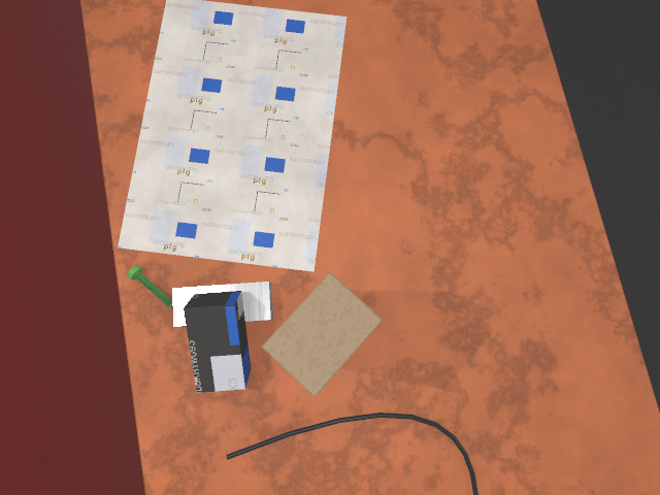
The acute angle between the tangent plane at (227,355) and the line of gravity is 67°.
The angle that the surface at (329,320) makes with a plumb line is 90°.
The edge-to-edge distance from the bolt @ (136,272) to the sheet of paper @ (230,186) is 1.7 cm.
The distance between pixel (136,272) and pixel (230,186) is 13.2 cm.
